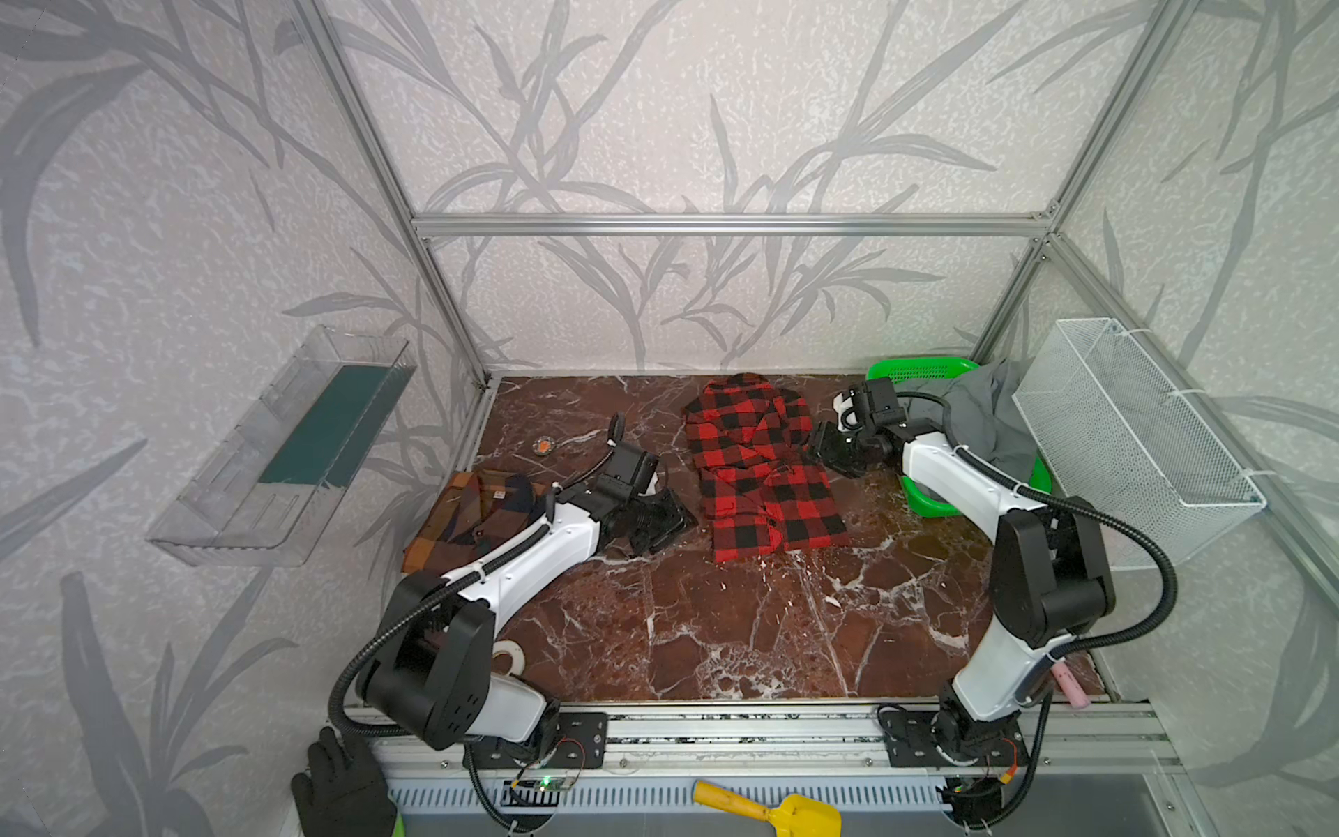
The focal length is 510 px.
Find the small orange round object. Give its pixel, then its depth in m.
(542, 446), 1.109 m
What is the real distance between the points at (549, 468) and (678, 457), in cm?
27.0
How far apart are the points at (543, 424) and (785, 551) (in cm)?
60.1
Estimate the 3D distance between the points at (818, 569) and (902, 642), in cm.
17.6
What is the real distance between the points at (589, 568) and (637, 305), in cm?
56.9
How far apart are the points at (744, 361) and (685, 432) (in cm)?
26.2
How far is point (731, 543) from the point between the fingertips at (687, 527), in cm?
10.3
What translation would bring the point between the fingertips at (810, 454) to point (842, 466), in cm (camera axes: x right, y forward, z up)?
3.4, -9.6, -1.3
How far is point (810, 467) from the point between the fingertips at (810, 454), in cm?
10.3
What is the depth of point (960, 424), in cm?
109.8
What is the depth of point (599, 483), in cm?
70.0
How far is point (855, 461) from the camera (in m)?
0.82
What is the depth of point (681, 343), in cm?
122.7
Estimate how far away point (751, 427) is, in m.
1.14
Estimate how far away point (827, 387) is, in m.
1.23
